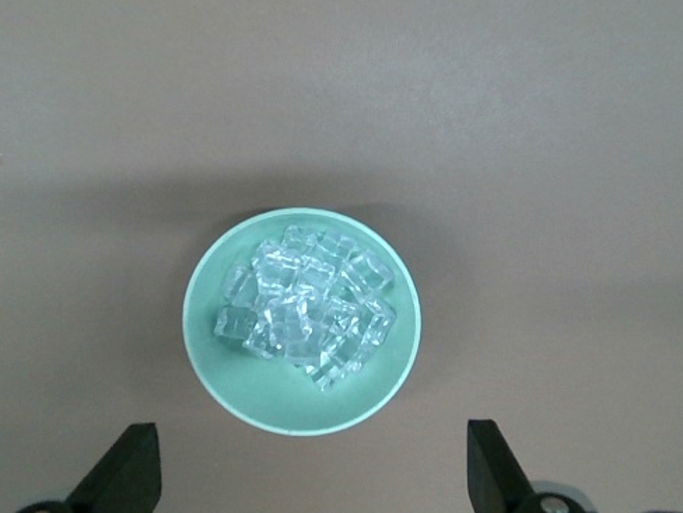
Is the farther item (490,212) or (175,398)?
(175,398)

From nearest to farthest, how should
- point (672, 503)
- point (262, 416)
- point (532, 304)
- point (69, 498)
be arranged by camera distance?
point (69, 498), point (262, 416), point (532, 304), point (672, 503)

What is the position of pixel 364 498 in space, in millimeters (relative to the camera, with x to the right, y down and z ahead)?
(17, 171, 390)

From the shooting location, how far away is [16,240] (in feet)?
1.16

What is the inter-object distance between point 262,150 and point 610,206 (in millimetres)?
226

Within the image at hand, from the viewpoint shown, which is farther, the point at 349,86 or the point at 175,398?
the point at 175,398

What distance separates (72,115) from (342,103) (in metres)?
0.17

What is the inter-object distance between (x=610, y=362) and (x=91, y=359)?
1.155 feet

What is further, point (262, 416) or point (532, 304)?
point (532, 304)

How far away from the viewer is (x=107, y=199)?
346 mm

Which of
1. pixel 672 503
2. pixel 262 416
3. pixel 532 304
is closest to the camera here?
pixel 262 416

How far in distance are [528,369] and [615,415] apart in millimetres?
72

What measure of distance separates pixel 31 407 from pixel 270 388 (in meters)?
0.17

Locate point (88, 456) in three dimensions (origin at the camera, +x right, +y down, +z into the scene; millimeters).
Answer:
(-177, 139, 384)

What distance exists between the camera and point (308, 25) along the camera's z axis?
323 mm

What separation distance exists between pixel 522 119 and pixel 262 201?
17.2 cm

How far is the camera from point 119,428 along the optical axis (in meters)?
0.38

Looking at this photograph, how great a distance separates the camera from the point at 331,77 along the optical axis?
33.0 cm

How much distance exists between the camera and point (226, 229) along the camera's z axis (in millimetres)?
350

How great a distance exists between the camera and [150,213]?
0.35 m

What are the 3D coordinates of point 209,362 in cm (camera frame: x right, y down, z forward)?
(-7.8, 6.2, 32.5)

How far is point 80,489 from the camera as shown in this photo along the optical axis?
0.12 metres

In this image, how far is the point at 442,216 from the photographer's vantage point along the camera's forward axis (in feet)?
1.14
